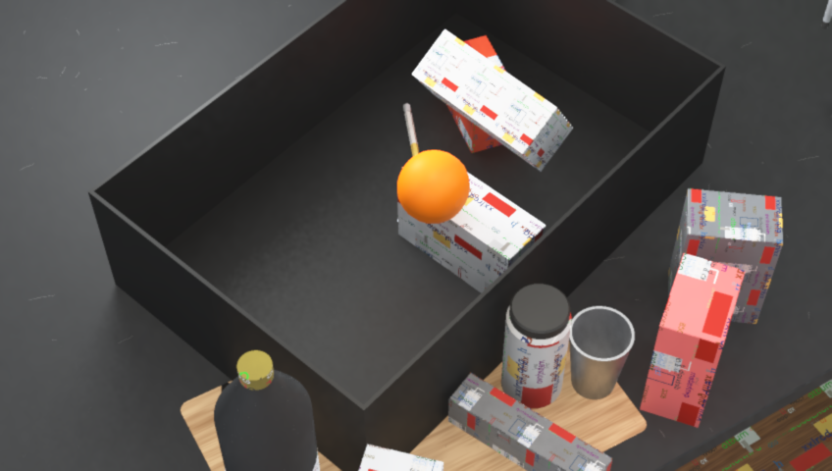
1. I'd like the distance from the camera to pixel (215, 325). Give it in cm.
Roughly 149cm.
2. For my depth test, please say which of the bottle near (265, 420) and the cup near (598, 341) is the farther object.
The cup.
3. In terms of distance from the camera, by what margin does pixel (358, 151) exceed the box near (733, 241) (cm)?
Roughly 27cm.
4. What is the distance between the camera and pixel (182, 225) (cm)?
Roughly 168cm.
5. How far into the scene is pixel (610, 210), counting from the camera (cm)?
Roughly 158cm.
